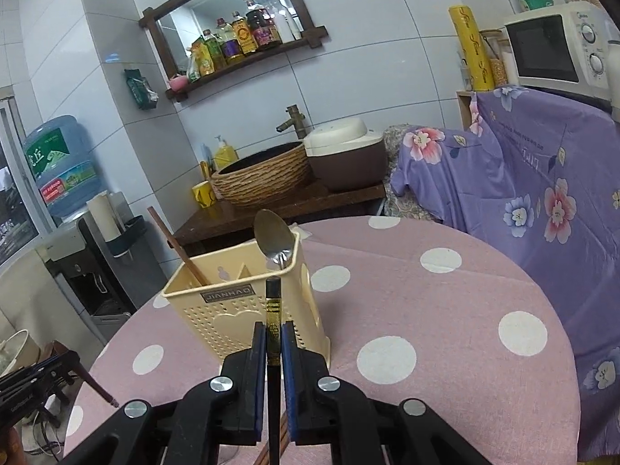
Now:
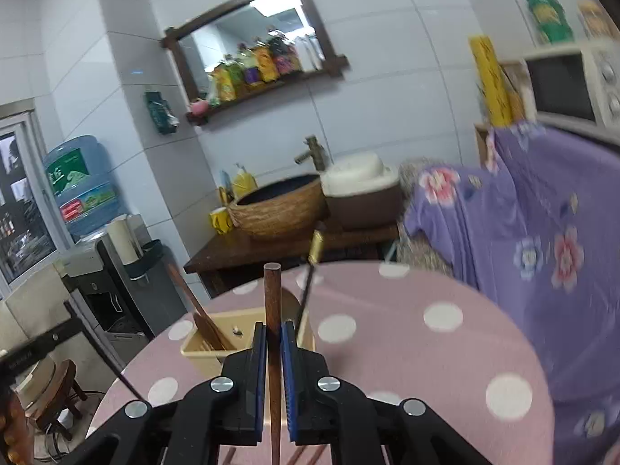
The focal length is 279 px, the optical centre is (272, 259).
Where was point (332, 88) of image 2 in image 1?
[312, 58]
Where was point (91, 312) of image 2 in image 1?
[76, 295]
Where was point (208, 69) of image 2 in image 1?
[186, 47]
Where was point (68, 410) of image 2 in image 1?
[54, 396]
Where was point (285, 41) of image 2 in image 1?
[264, 15]
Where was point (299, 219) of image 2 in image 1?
[283, 183]
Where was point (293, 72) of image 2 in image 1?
[272, 43]
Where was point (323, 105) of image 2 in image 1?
[303, 75]
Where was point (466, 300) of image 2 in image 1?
[462, 243]
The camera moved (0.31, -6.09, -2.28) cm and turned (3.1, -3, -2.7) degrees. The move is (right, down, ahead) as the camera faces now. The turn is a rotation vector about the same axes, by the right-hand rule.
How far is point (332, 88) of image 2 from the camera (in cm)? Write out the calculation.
In image 1: (312, 58)
Lens distortion: too large to triangulate
Estimated depth ≈ 99.1 cm
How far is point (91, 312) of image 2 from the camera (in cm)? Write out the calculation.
In image 1: (76, 295)
Lens distortion: too large to triangulate
Estimated depth ≈ 106.8 cm
